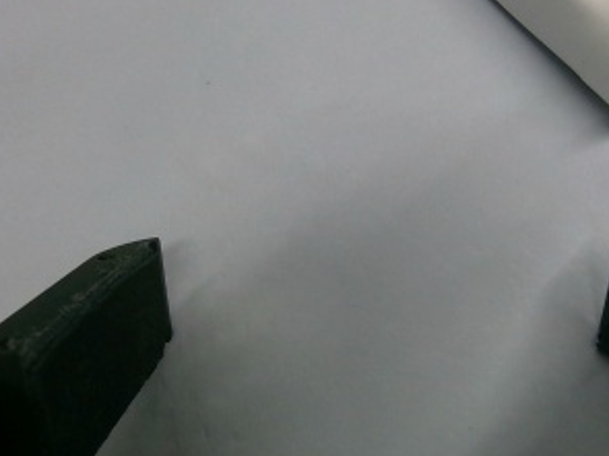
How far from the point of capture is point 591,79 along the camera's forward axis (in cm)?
11.2

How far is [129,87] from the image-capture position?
0.13 meters

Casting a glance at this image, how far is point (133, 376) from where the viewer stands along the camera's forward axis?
0.07m

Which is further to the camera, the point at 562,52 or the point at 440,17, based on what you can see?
the point at 440,17

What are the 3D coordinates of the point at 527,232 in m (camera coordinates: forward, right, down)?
(0.104, 0.054, 0.001)

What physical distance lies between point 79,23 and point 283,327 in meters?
0.12

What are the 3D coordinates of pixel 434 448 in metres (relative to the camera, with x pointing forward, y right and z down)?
(0.087, 0.026, 0.044)

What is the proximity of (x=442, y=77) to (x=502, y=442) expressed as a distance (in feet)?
0.32

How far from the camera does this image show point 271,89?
0.13m

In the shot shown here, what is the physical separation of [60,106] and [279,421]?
105 mm

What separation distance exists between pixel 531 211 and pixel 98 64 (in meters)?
0.13

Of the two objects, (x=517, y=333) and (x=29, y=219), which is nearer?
(x=517, y=333)

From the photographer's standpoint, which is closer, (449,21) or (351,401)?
(351,401)

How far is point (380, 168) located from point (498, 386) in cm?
5.9

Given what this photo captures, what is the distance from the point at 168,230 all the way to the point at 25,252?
0.03 meters

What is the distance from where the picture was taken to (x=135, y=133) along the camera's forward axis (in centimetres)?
12.6

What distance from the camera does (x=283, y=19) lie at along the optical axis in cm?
14.1

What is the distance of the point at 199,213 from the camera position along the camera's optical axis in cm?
11.4

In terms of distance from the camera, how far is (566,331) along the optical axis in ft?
0.31

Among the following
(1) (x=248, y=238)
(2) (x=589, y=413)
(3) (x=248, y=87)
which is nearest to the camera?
(2) (x=589, y=413)

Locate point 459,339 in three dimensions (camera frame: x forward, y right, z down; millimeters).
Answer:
(95, 34, 24)

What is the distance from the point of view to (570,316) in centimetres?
9.5

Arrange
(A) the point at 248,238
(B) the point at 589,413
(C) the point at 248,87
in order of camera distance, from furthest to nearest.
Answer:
(C) the point at 248,87
(A) the point at 248,238
(B) the point at 589,413
